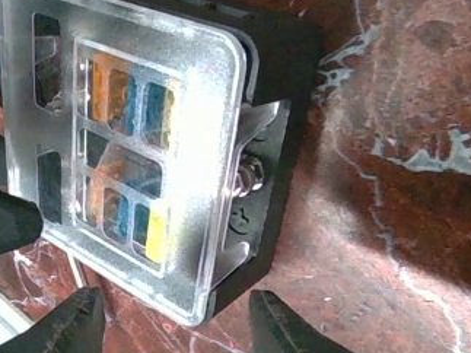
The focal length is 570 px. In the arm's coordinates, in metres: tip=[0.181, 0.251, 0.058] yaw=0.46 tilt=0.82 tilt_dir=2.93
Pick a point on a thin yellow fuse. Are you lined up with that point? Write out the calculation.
Thin yellow fuse: pixel (156, 218)
Going straight down, the gripper lands at: (190, 279)
Error right in the image ≈ -0.013 m
Error up in the image ≈ 0.015 m
Image right, in the arm's axes = (cos(yaw), sin(yaw)) = (cos(0.46), sin(0.46)) = (0.896, 0.444)
Image up, in the arm's axes = (-sin(yaw), cos(yaw)) = (-0.444, 0.896)
Move = error right × image right + error up × image up = -0.013 × (0.896, 0.444) + 0.015 × (-0.444, 0.896) = (-0.018, 0.008) m
New position = tip + move = (0.181, 0.251) + (-0.018, 0.008) = (0.163, 0.259) m
Distance to move = √((-0.018)² + 0.008²) = 0.01970 m
Lined up (within 0.02 m)? 0.01970 < 0.02, so yes
